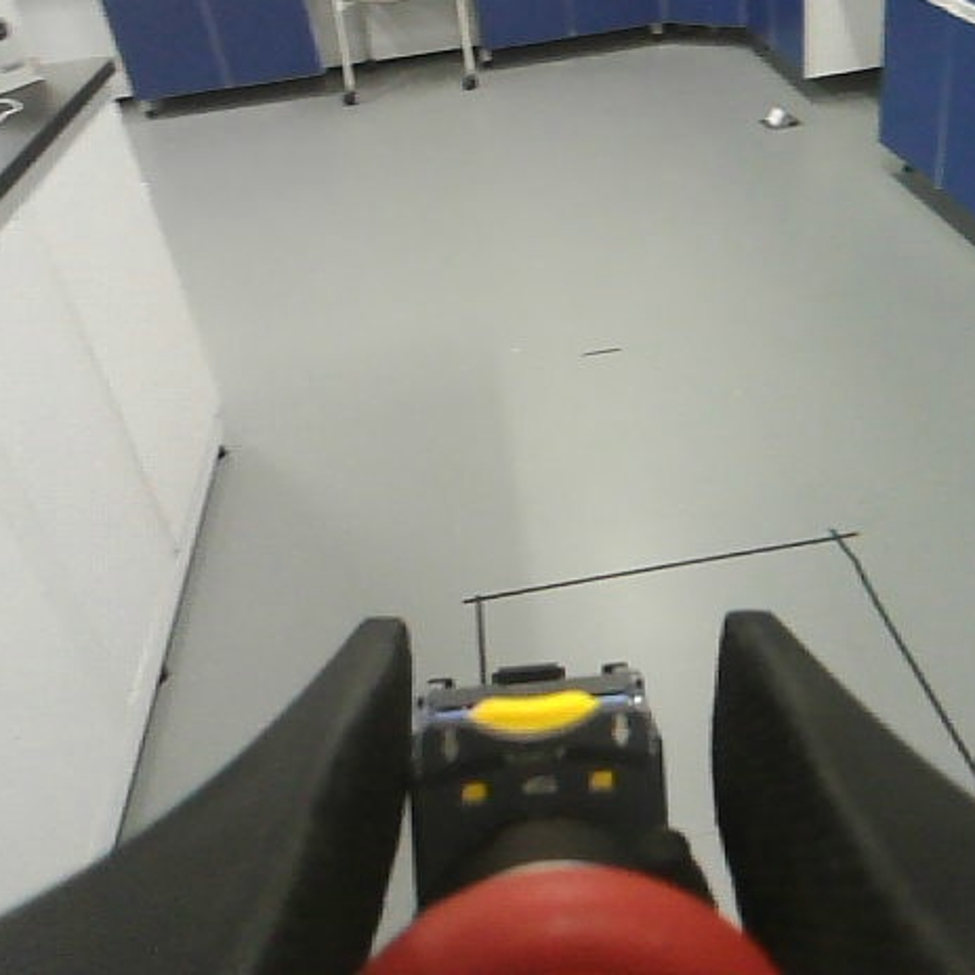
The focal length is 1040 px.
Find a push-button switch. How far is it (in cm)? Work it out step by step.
Location: (538, 778)
Opposite edges: (413, 796), (662, 753)
Apparent span = √((662 − 413)² + (796 − 753)²) = 253 px
True span ≈ 2.6 cm
Depth = focal length × true span / apparent span = 1040 × 2.6 / 253 = 10.7 cm
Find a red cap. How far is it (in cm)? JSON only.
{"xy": [564, 938], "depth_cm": 8.0}
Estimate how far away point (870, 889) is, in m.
0.070
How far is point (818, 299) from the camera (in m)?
2.374
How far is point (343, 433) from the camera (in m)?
2.125
